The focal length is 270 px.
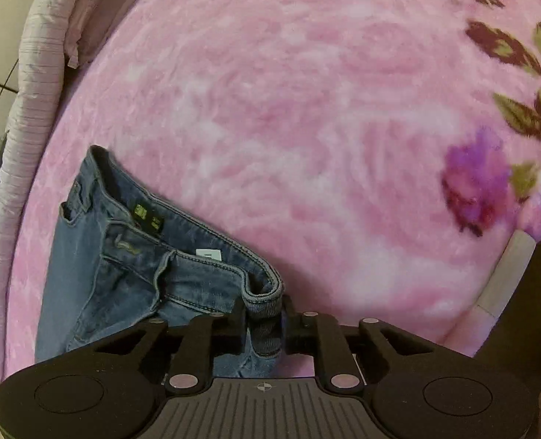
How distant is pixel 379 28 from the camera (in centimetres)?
17.6

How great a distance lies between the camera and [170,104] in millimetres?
285

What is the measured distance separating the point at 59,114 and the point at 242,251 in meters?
0.69

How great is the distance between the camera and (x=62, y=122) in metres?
0.49

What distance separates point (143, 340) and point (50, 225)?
521 millimetres

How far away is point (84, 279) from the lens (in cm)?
25.5

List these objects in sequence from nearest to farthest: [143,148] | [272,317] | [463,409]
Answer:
[463,409] → [272,317] → [143,148]

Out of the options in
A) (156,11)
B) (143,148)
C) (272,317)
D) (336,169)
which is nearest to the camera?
(272,317)

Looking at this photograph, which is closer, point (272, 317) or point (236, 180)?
point (272, 317)

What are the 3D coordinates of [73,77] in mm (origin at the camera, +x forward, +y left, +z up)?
(524, 522, 393)

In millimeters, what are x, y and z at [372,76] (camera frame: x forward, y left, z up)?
(172, -74, 105)

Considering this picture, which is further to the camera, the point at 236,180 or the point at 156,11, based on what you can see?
the point at 156,11

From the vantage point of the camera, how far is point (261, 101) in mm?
214

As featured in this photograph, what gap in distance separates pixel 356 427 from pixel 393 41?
0.24 meters

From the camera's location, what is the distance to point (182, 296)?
18.6 centimetres

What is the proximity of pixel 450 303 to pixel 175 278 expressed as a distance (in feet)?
0.61

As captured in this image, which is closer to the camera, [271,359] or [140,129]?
[271,359]

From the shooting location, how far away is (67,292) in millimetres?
282

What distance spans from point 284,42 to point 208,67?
0.309 ft

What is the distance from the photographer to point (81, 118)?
0.43m

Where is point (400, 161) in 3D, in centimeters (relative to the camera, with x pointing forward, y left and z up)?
(15.3, -8.0, 3.7)

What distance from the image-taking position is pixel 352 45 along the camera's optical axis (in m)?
0.18

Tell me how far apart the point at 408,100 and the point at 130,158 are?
0.994 ft
